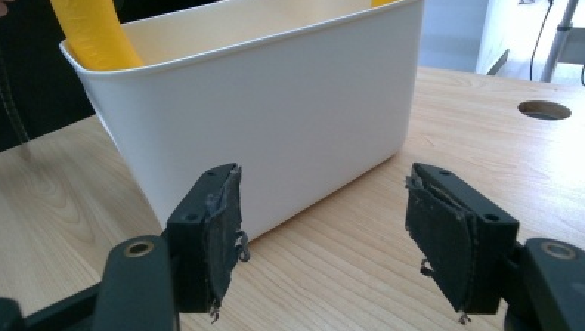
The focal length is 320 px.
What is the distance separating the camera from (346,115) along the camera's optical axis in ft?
0.791

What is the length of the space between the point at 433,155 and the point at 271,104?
0.203m

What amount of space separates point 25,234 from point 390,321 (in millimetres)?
327

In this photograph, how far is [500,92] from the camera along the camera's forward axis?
0.415m

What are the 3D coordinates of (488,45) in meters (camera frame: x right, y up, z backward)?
(0.960, 0.591, -1.556)

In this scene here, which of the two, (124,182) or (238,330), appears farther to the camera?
(124,182)

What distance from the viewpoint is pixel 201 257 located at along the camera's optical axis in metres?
0.071

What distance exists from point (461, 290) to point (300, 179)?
17.3cm

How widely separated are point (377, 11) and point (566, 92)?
34.1 centimetres

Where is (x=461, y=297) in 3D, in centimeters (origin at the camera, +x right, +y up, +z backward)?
(4.0, -3.1, -7.5)

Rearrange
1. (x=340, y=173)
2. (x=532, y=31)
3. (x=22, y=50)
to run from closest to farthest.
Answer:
1. (x=340, y=173)
2. (x=22, y=50)
3. (x=532, y=31)

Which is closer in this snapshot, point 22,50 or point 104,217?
point 104,217

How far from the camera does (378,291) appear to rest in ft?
0.685

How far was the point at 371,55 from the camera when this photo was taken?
22.7cm

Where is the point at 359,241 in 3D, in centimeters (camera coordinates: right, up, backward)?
(5.1, -5.8, -24.4)

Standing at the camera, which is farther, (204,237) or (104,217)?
(104,217)

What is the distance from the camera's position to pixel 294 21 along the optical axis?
376mm

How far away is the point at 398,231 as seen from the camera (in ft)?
0.814

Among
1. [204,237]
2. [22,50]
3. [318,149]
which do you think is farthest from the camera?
[22,50]

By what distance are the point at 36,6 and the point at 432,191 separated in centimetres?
129.7

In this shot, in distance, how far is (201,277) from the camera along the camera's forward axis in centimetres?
7.3

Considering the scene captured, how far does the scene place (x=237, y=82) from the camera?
17.4 centimetres

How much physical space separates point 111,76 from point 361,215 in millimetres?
202
